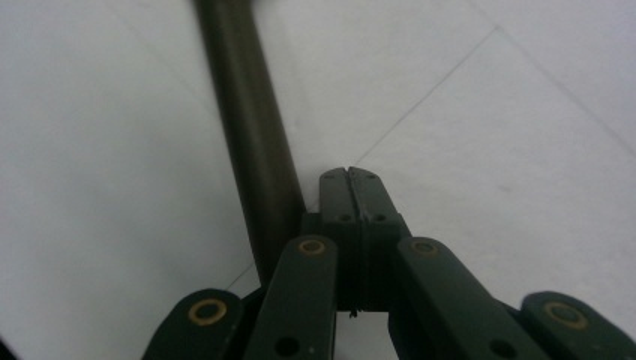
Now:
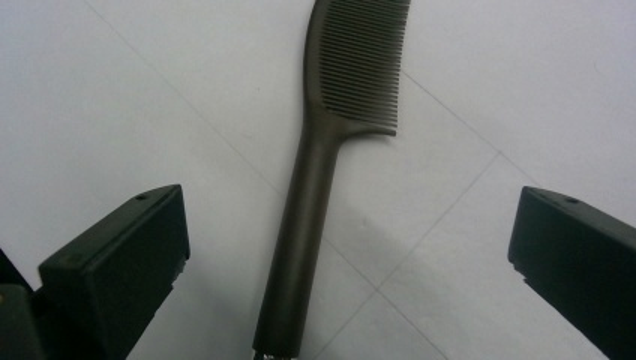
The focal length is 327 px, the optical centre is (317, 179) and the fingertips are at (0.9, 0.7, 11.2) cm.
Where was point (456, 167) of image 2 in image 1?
[432, 48]
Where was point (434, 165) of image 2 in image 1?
[400, 44]
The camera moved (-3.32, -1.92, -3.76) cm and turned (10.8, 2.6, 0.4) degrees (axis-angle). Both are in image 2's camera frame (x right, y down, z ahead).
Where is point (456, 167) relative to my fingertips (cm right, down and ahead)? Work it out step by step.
Match in image 1: (432, 48)
Lens distortion: small
With the camera's turn undone = (432, 48) rotated by (-10.8, -2.6, -0.4) degrees = (409, 116)
Shift in y = 116 - 167 = -51 px
Pixels from centre = 116 - 179 = -63 px
Depth = (focal length · move down - pixels from centre · move ahead) / shift = (327 · (-1.92) - (-63) · (-3.76)) / (-51) = (-627.84 - 236.88) / (-51) = -864.72 / (-51) = 17.0 cm
Right of the camera = (x - centre x) · depth / focal length = (456 - 317) · 17.0 / 327 = 7.2 cm
Down from the camera = (y - centre y) · depth / focal length = (167 - 179) · 17.0 / 327 = -0.6 cm
From the fingertips = (right, down, depth) - fingertips = (7.2, -0.6, 17.0) - (0.9, 0.7, 11.2) = (6.3, -1.3, 5.8) cm
Between the fingers? no
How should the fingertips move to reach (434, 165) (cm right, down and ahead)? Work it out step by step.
Match in image 1: (400, 44)
Lens distortion: small
With the camera's turn undone = (400, 44) rotated by (-10.8, -2.6, -0.4) degrees = (379, 112)
Shift in x = 379 - 434 = -55 px
Pixels from centre = 379 - 317 = 62 px
Depth = (focal length · move right - pixels from centre · move ahead) / shift = (327 · (-3.32) - 62 · (-3.76)) / (-55) = (-1085.64 - (-233.12)) / (-55) = -852.52 / (-55) = 15.5 cm
Right of the camera = (x - centre x) · depth / focal length = (434 - 317) · 15.5 / 327 = 5.5 cm
Down from the camera = (y - centre y) · depth / focal length = (165 - 179) · 15.5 / 327 = -0.7 cm
From the fingertips = (right, down, depth) - fingertips = (5.5, -0.7, 15.5) - (0.9, 0.7, 11.2) = (4.6, -1.4, 4.3) cm
Between the fingers? no
